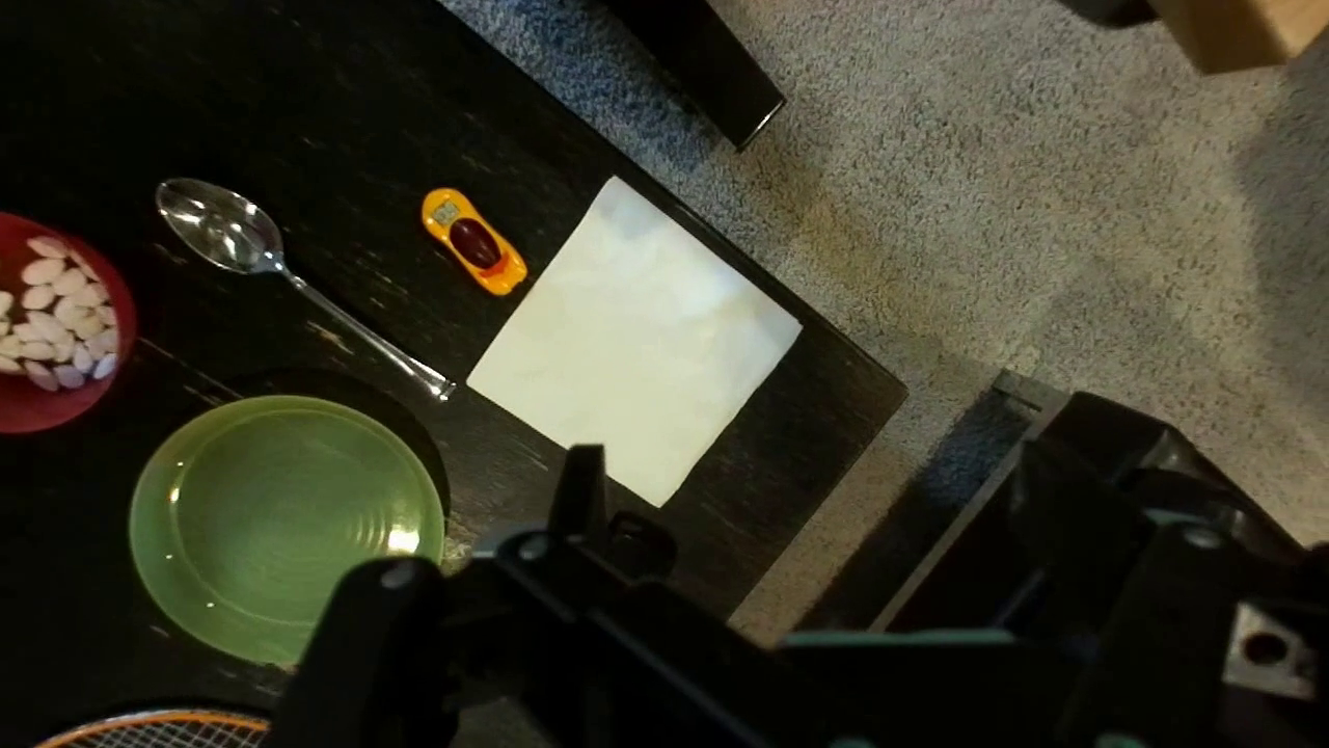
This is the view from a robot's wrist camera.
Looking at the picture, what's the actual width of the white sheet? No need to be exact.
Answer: Approximately 16 cm
